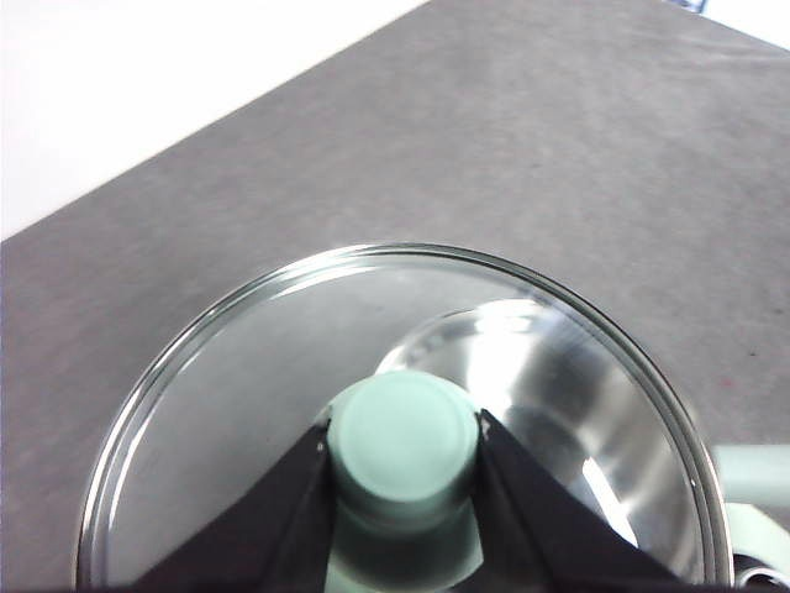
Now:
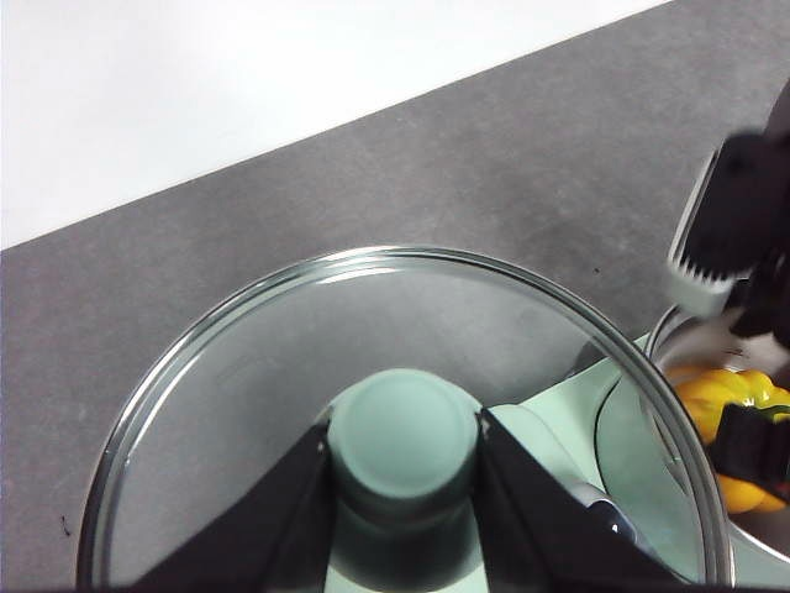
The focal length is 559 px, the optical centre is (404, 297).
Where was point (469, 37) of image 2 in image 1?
[204, 78]
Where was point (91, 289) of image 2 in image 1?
out of view
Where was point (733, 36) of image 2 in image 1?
[486, 29]
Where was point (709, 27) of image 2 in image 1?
[461, 25]
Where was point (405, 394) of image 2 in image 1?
moved
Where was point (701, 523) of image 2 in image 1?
moved
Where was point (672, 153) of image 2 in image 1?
[439, 161]
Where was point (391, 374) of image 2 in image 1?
moved
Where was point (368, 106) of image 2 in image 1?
[104, 173]
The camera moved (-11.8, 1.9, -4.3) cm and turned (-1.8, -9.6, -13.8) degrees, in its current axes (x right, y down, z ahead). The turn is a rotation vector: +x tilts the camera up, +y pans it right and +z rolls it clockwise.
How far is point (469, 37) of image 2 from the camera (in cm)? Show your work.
Same point in image 1: (204, 78)
Lens distortion: small
With the camera's turn undone = (204, 78) rotated by (1.8, 9.6, 13.8) degrees = (359, 36)
Shift in x = 359 - 469 = -110 px
Pixels from centre = 359 - 404 = -45 px
Depth = (focal length * move right - pixels from centre * move ahead) / shift = (559 * (-11.8) - (-45) * (-4.3)) / (-110) = (-6596.2 - 193.5) / (-110) = -6789.7 / (-110) = 61.7 cm
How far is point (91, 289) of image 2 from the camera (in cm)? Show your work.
Same point in image 1: out of view, so can't triangulate
Depth: about 49.7 cm
